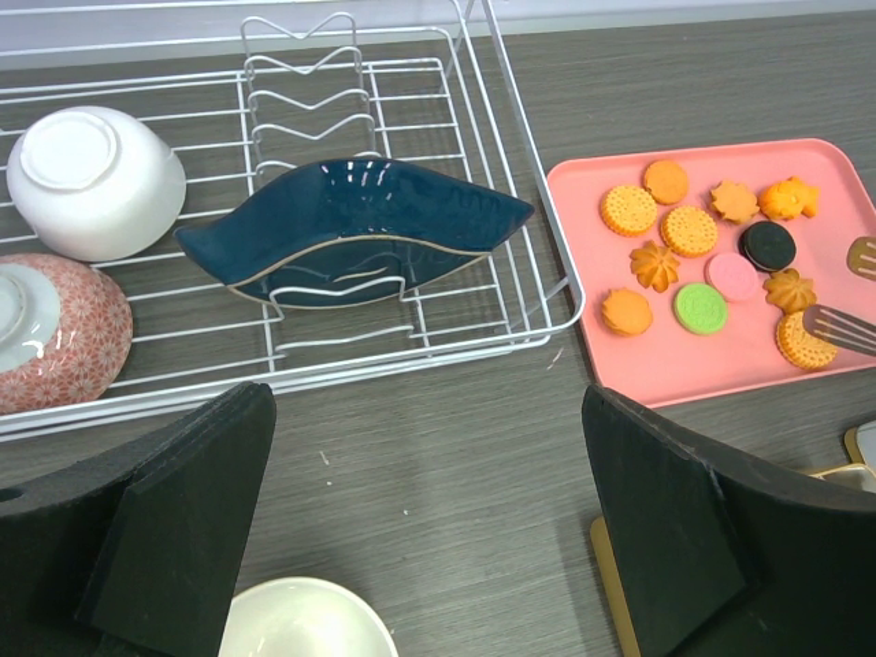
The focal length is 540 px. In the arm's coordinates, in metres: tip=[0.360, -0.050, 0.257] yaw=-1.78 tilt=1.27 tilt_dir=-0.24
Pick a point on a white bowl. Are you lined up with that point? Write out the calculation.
White bowl: pixel (96, 184)
Spot straight below the gripper: (397, 488)
Gap right in the picture ≈ -0.196 m
Gap up in the picture ≈ 0.174 m
Picture right, in the arm's axes = (cos(yaw), sin(yaw)) = (cos(-1.78), sin(-1.78)) = (-0.208, -0.978)
Picture up, in the arm's axes = (-sin(yaw), cos(yaw)) = (0.978, -0.208)
Move = gap right × picture right + gap up × picture up = -0.196 × (-0.208, -0.978) + 0.174 × (0.978, -0.208) = (0.211, 0.155) m
New position = tip + move = (0.360, -0.050) + (0.211, 0.155) = (0.571, 0.105) m
Distance to move = √(0.211² + 0.155²) = 0.262 m
Lined up (within 0.02 m)? 0.262 ≥ 0.02, so no
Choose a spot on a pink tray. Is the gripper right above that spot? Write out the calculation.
Pink tray: pixel (667, 366)
Spot straight below the gripper: (397, 488)
Gap right in the picture ≈ 0.209 m
Gap up in the picture ≈ 0.093 m
Picture right, in the arm's axes = (cos(yaw), sin(yaw)) = (cos(-1.78), sin(-1.78)) = (-0.208, -0.978)
Picture up, in the arm's axes = (-sin(yaw), cos(yaw)) = (0.978, -0.208)
Move = gap right × picture right + gap up × picture up = 0.209 × (-0.208, -0.978) + 0.093 × (0.978, -0.208) = (0.047, -0.224) m
New position = tip + move = (0.360, -0.050) + (0.047, -0.224) = (0.407, -0.274) m
Distance to move = √(0.047² + (-0.224)²) = 0.229 m
Lined up (within 0.02 m)? 0.229 ≥ 0.02, so no
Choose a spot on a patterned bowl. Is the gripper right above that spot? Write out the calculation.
Patterned bowl: pixel (65, 315)
Spot straight below the gripper: (397, 488)
Gap right in the picture ≈ -0.203 m
Gap up in the picture ≈ 0.091 m
Picture right, in the arm's axes = (cos(yaw), sin(yaw)) = (cos(-1.78), sin(-1.78)) = (-0.208, -0.978)
Picture up, in the arm's axes = (-sin(yaw), cos(yaw)) = (0.978, -0.208)
Move = gap right × picture right + gap up × picture up = -0.203 × (-0.208, -0.978) + 0.091 × (0.978, -0.208) = (0.131, 0.180) m
New position = tip + move = (0.360, -0.050) + (0.131, 0.180) = (0.491, 0.130) m
Distance to move = √(0.131² + 0.180²) = 0.223 m
Lined up (within 0.02 m)? 0.223 ≥ 0.02, so no
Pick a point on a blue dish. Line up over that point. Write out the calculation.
Blue dish: pixel (338, 225)
Spot straight below the gripper: (397, 488)
Gap right in the picture ≈ -0.038 m
Gap up in the picture ≈ 0.119 m
Picture right, in the arm's axes = (cos(yaw), sin(yaw)) = (cos(-1.78), sin(-1.78)) = (-0.208, -0.978)
Picture up, in the arm's axes = (-sin(yaw), cos(yaw)) = (0.978, -0.208)
Move = gap right × picture right + gap up × picture up = -0.038 × (-0.208, -0.978) + 0.119 × (0.978, -0.208) = (0.124, 0.012) m
New position = tip + move = (0.360, -0.050) + (0.124, 0.012) = (0.484, -0.038) m
Distance to move = √(0.124² + 0.012²) = 0.125 m
Lined up to begin with (within 0.02 m)? 0.125 ≥ 0.02, so no
